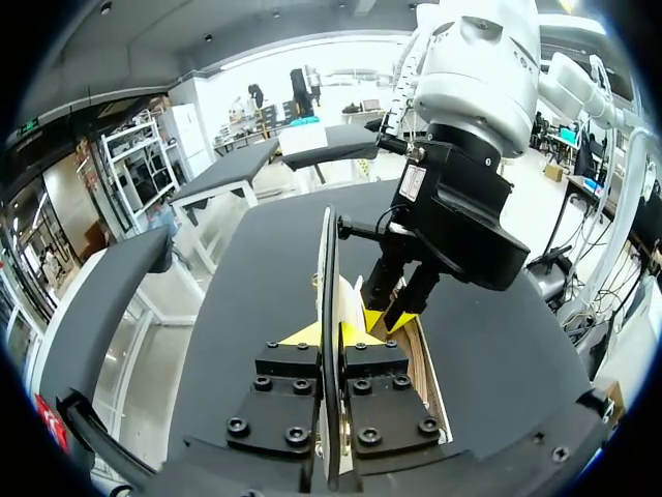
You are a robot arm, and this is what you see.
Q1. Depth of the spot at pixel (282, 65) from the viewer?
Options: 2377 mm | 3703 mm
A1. 3703 mm

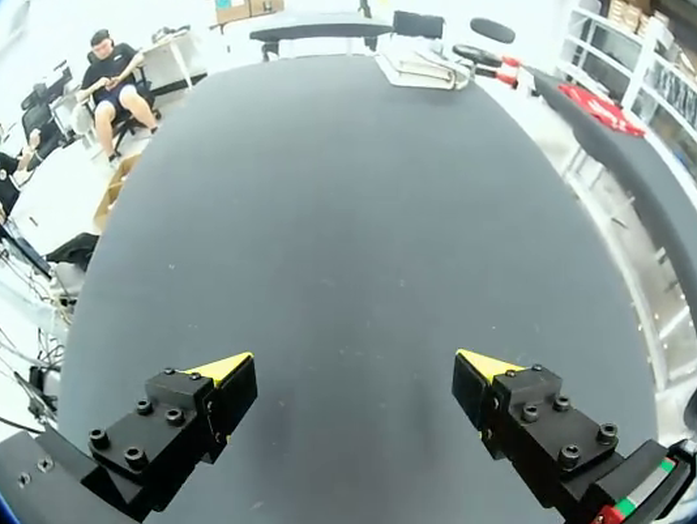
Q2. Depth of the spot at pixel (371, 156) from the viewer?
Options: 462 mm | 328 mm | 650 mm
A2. 328 mm

